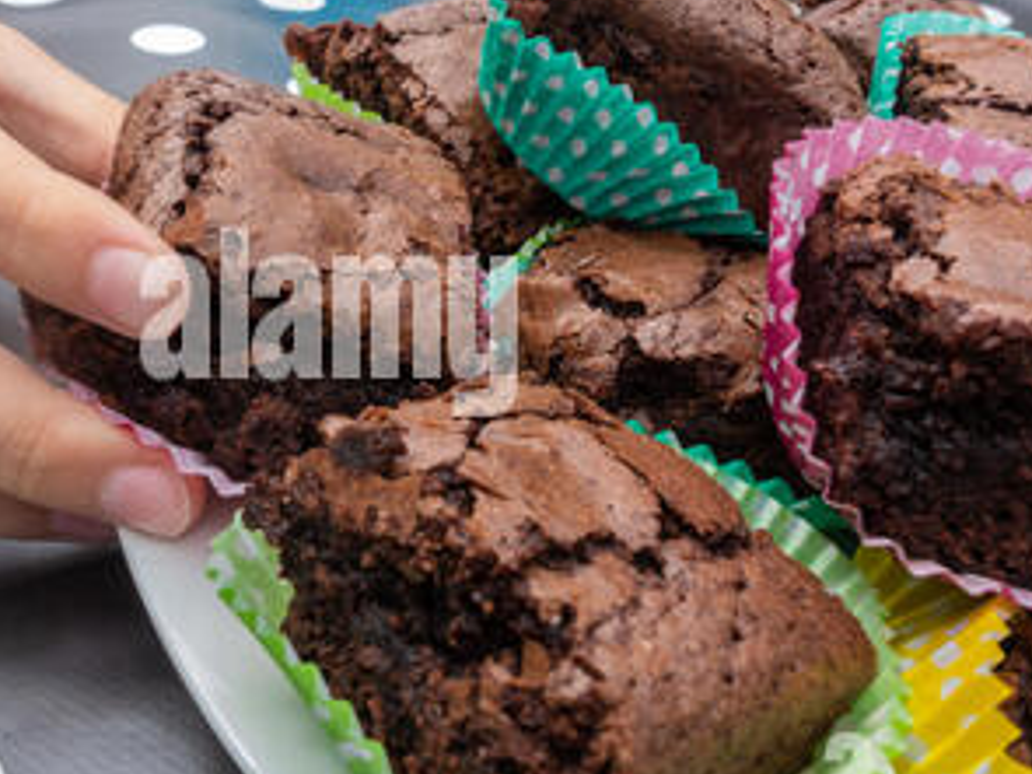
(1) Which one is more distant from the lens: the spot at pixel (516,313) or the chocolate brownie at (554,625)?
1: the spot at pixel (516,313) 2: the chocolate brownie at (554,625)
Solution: 1
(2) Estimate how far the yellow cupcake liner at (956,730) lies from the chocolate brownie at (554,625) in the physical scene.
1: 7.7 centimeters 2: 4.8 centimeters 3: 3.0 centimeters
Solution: 2
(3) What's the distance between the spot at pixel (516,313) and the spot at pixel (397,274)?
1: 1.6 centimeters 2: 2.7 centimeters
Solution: 2
